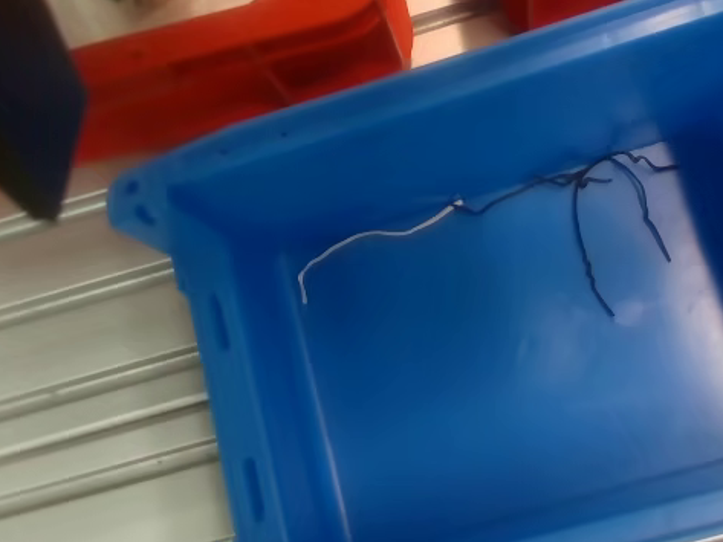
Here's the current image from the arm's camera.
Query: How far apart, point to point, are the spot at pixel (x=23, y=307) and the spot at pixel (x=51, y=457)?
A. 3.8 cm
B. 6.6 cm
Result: B.
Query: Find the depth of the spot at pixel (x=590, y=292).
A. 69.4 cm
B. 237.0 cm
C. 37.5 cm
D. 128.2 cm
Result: C.
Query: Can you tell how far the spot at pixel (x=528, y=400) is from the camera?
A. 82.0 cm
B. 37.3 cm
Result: B.
